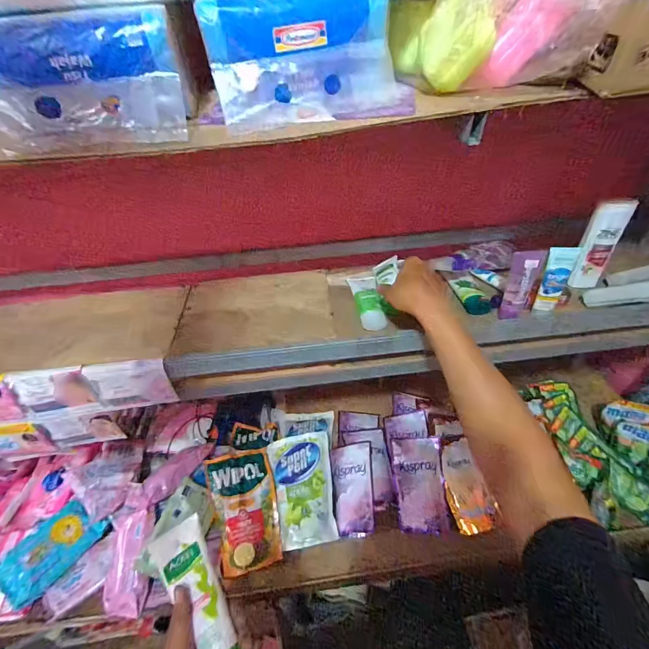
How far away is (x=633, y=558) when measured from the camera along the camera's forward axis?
683mm

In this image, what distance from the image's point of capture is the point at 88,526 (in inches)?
28.50

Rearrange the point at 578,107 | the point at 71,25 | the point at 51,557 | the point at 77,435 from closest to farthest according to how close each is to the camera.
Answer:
the point at 71,25 < the point at 77,435 < the point at 578,107 < the point at 51,557

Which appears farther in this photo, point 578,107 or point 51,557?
point 51,557

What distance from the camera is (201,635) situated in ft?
1.148

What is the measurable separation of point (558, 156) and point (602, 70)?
0.413m

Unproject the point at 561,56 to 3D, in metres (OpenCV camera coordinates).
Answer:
(0.234, -0.265, 0.333)

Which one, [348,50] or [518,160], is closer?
[348,50]

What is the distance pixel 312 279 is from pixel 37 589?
2.698 feet

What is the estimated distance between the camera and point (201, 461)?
81.0 cm

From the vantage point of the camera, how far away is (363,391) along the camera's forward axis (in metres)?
1.015

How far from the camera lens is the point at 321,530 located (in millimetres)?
694

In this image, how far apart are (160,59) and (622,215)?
0.718m

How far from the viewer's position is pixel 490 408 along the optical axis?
1.258 feet

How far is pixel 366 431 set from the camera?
0.882m

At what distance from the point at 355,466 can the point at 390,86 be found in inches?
28.52

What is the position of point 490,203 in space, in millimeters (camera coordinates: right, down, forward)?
(372, -270, 754)

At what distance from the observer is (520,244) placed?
2.485ft

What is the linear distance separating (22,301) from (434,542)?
1.009 metres

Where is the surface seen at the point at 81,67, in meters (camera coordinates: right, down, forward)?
(-0.234, -0.248, 0.325)

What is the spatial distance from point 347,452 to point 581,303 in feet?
1.962

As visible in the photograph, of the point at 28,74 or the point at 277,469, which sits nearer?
the point at 28,74

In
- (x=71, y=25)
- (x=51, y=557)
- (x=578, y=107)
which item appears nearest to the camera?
(x=71, y=25)
